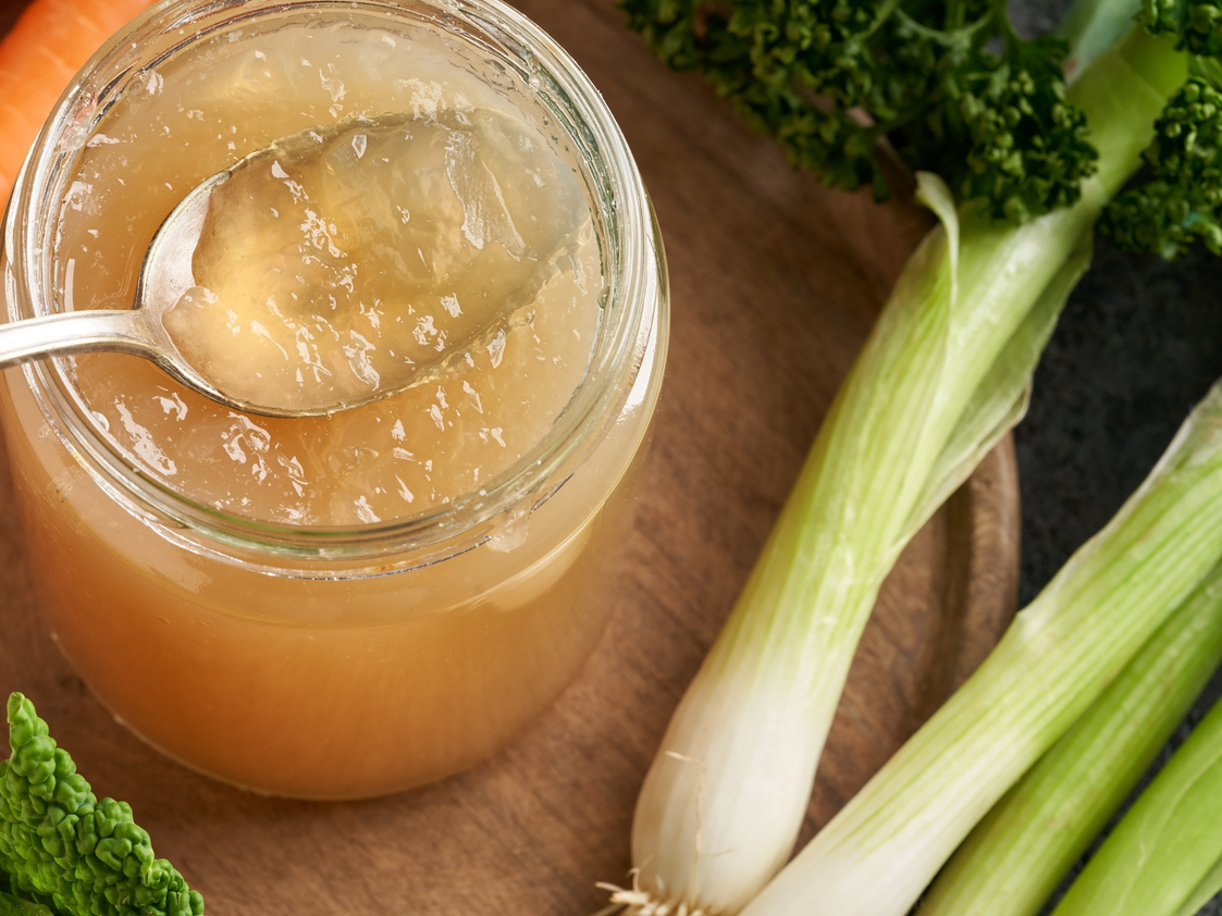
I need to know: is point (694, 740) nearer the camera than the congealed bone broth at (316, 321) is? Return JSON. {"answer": false}
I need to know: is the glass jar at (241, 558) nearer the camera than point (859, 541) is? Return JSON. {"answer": true}
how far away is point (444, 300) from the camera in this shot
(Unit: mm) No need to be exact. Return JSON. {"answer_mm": 307}
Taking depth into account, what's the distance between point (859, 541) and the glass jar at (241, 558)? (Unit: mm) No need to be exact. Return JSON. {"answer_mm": 120}
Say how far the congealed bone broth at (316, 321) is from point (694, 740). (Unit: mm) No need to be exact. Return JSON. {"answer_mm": 102}
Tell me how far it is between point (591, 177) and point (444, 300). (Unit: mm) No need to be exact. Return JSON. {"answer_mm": 27}
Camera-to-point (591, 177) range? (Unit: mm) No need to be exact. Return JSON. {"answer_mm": 317}
